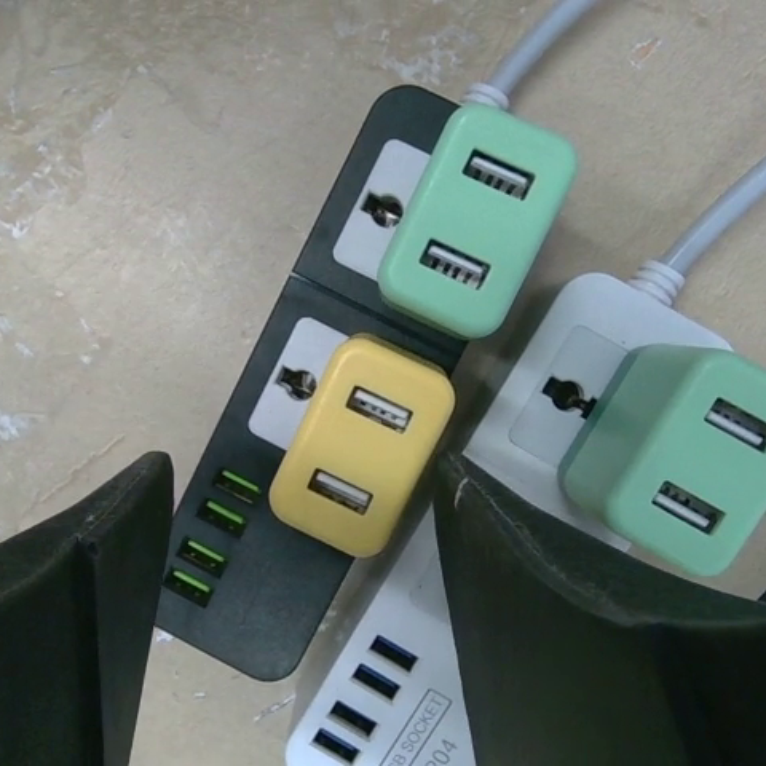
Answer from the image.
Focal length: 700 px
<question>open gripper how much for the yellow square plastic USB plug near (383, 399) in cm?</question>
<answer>2.5 centimetres wide.</answer>
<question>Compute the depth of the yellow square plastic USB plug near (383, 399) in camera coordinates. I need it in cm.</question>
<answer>Roughly 13.6 centimetres.</answer>
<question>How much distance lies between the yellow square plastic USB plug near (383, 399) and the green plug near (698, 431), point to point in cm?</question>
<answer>About 5.8 centimetres apart.</answer>
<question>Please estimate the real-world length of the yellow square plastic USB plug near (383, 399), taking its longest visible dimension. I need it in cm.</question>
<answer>I'd put the yellow square plastic USB plug near (383, 399) at 4.0 centimetres.</answer>
